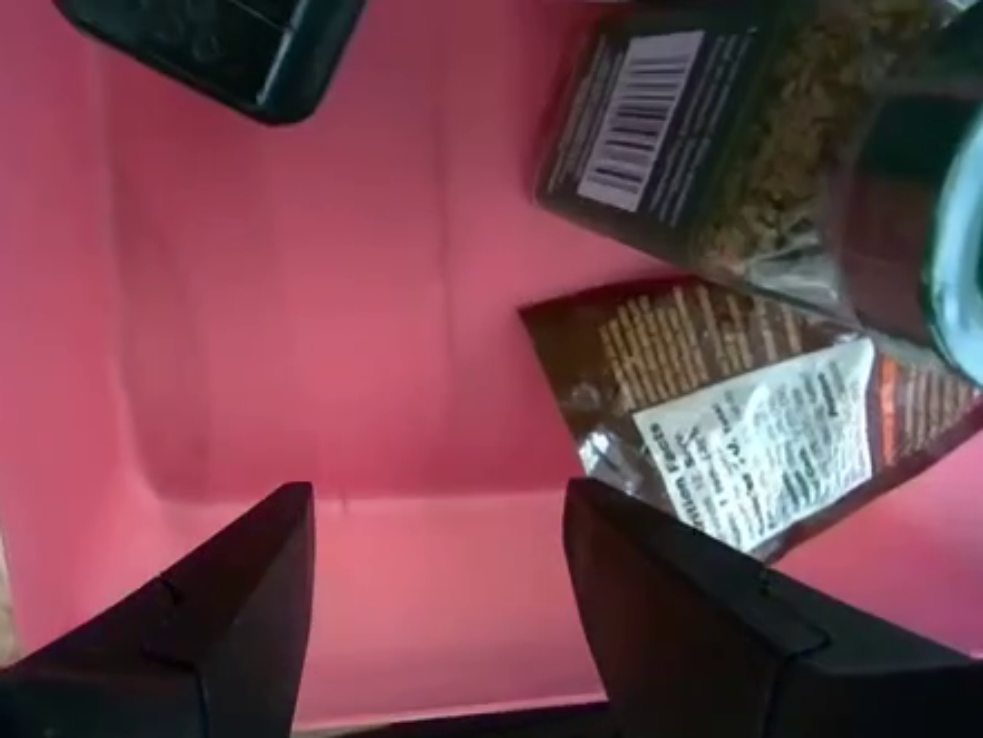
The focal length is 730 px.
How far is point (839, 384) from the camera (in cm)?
18.1
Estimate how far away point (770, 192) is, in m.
0.095
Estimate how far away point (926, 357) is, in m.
0.084
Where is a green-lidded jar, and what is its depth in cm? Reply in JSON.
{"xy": [966, 188], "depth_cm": 7.2}
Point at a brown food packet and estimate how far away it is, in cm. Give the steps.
Location: (743, 413)
Edges: (525, 320), (894, 483)
Span in the image = √((894 − 525)² + (483 − 320)²) = 403 px
Actual span ≈ 10.8 cm
Depth = focal length × actual span / span in the image = 730 × 10.8 / 403 = 19.6 cm
